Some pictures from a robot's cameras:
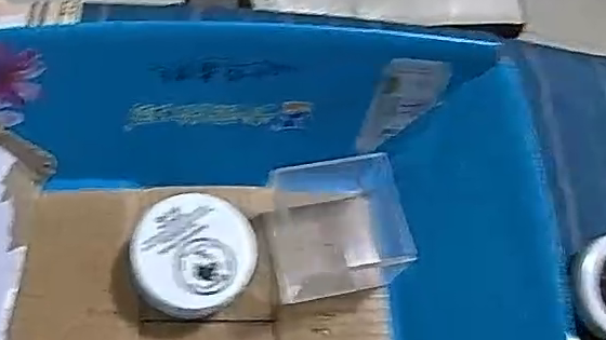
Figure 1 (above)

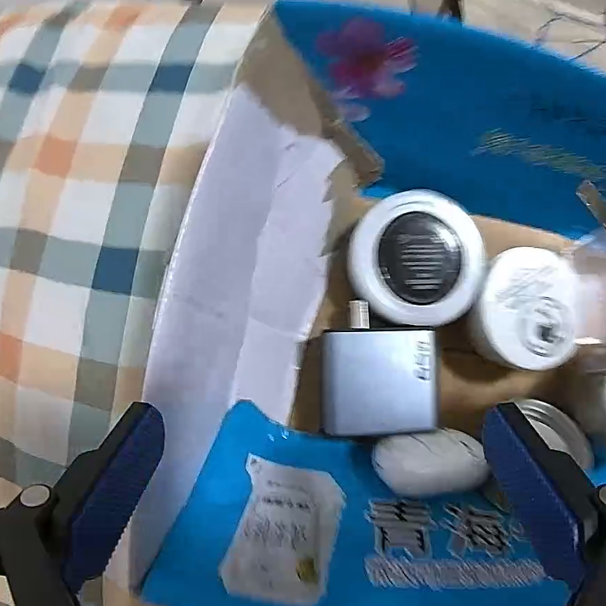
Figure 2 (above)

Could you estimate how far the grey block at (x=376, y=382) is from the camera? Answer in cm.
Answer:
around 19.9cm
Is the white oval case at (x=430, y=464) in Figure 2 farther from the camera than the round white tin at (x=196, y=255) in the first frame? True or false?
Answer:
false
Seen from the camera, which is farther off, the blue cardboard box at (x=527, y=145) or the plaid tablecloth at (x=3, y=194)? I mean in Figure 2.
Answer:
the plaid tablecloth
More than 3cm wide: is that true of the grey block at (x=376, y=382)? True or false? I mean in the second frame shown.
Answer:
true
